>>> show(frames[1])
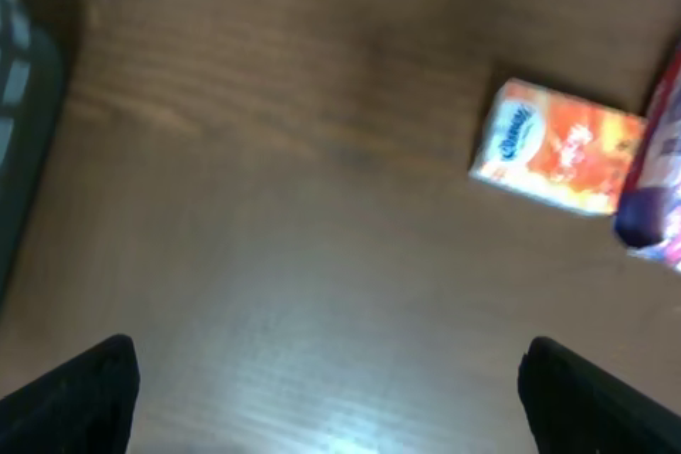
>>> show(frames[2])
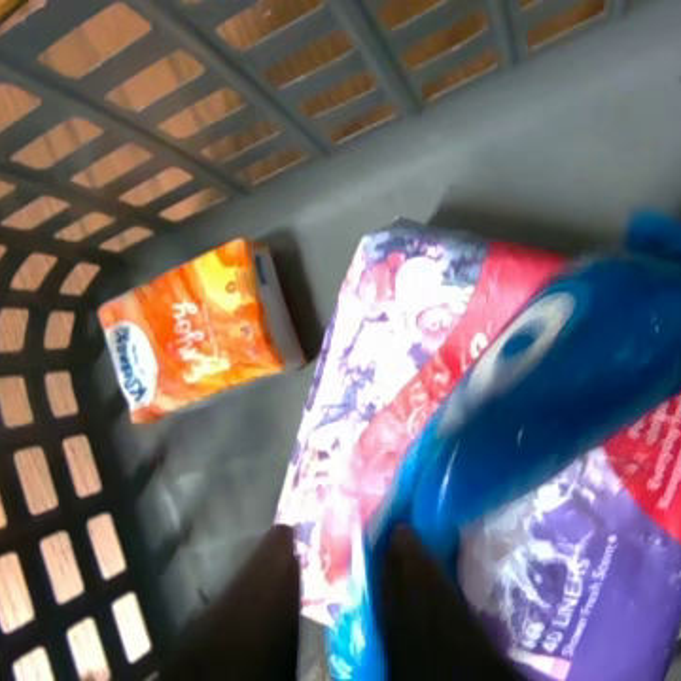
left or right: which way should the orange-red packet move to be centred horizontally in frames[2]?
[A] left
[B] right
B
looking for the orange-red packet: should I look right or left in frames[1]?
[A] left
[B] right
B
